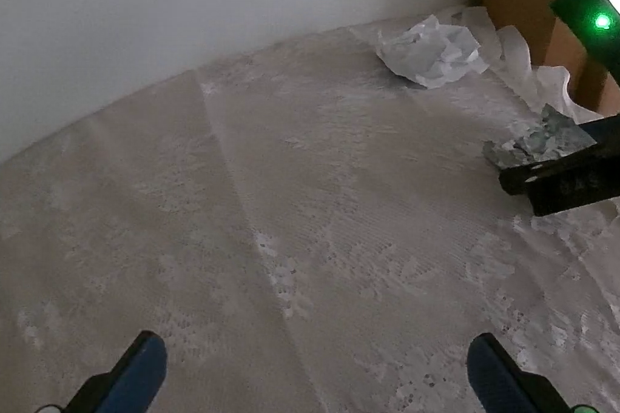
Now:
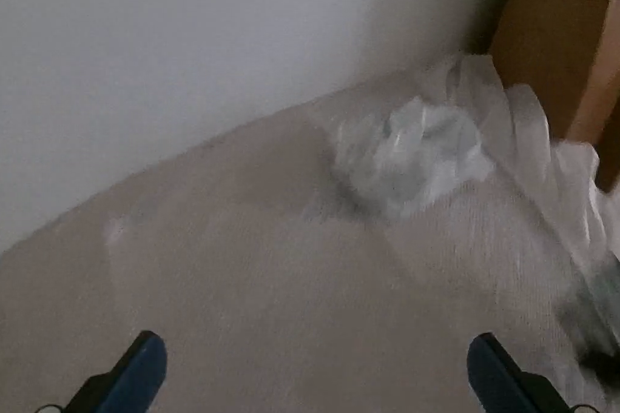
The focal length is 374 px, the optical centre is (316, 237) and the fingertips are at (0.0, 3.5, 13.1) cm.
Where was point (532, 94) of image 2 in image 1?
[516, 31]
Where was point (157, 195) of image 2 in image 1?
[240, 70]
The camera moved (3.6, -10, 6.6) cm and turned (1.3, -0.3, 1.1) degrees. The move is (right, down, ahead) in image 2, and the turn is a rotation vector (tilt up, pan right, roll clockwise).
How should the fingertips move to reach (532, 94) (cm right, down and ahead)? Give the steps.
In image 1: (516, 31)
Lens distortion: too large to triangulate
Estimated depth ~ 24.9 cm
Right of the camera ~ 17.4 cm
Down from the camera ~ -11.5 cm
Offset = (right, down, depth) - fingertips = (17.4, -11.5, 24.9) - (0.0, 3.5, 13.1) = (17.4, -15.0, 11.8) cm
Is that point where the fingertips would close? no
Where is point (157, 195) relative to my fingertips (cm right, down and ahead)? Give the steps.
In image 1: (240, 70)
Lens distortion: too large to triangulate
Estimated depth ~ 21.3 cm
Right of the camera ~ -9.7 cm
Down from the camera ~ -2.5 cm
Offset = (right, down, depth) - fingertips = (-9.7, -2.5, 21.3) - (0.0, 3.5, 13.1) = (-9.7, -6.0, 8.2) cm
Is that point where the fingertips would close? no
